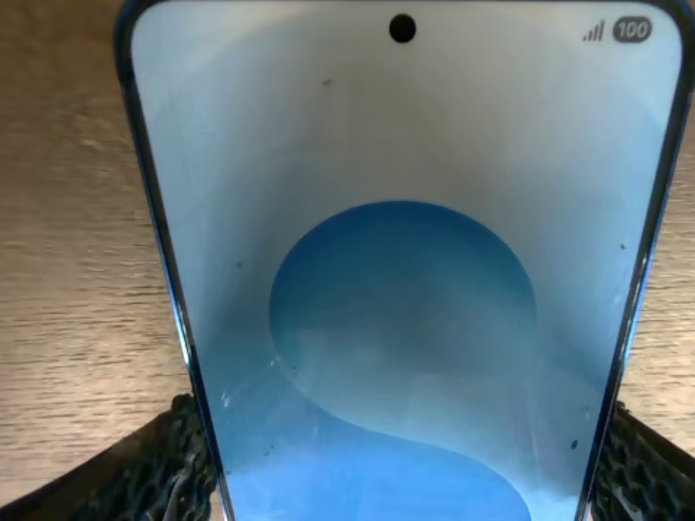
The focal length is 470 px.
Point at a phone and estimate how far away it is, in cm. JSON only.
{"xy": [407, 152], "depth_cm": 6.5}
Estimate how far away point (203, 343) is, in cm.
7.8
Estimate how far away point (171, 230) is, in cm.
7.1
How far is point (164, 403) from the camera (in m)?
0.136
